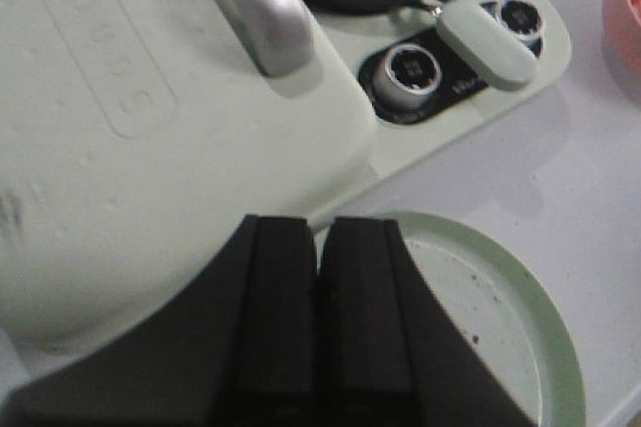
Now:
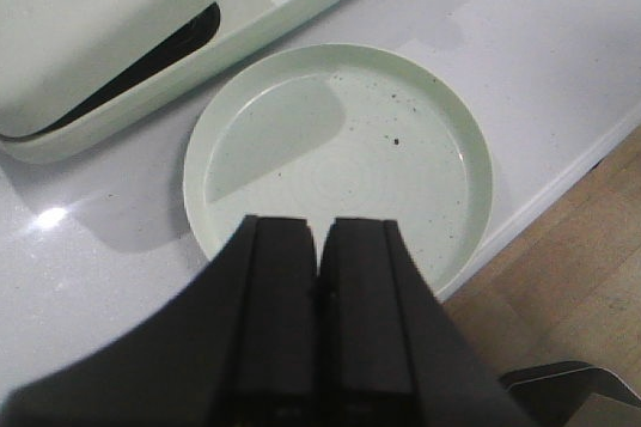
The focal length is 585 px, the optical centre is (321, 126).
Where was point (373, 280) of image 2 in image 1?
on the gripper
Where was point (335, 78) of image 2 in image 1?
[411, 243]
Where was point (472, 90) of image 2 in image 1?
[552, 278]
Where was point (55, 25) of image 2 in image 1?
[151, 232]
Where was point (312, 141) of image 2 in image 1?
hidden
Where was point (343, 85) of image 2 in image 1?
[421, 256]
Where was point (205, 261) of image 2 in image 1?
out of view
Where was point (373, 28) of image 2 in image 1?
[452, 180]
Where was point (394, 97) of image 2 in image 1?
[474, 279]
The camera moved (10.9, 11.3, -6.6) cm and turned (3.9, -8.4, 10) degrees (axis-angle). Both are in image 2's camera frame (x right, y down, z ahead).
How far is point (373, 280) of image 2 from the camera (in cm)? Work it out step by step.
Match in image 1: it moves with the camera, so can't triangulate
Depth by eye ≈ 9.3 cm
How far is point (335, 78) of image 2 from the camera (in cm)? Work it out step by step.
Match in image 1: (411, 243)
Lens distortion: small
Without the rotation = (411, 243) rotated by (-3.9, 8.4, -10) degrees = (527, 264)
Disparity in x = 527 - 335 = 192 px
Pixels from centre = 527 - 321 = 206 px
Depth = (focal length · move right - pixels from centre · move ahead) / disparity = (585 · 10.9 - 206 · (-6.6)) / 192 = (6376.5 - (-1359.6)) / 192 = 7736.1 / 192 = 40.3 cm
